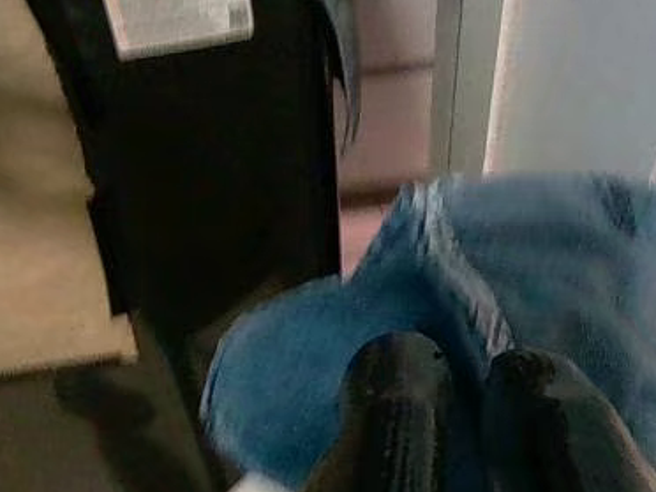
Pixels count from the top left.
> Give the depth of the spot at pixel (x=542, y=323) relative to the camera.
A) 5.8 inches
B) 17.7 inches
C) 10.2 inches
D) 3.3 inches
A
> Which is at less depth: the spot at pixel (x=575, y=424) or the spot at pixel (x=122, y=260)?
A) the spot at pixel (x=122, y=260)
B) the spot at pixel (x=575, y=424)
B
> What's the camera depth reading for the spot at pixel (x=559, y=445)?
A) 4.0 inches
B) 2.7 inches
B
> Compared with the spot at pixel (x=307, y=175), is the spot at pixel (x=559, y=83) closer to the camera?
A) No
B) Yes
B
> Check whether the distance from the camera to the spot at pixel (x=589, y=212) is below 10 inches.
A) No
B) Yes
B
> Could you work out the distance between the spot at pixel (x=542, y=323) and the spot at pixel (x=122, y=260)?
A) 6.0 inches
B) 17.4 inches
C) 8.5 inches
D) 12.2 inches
D
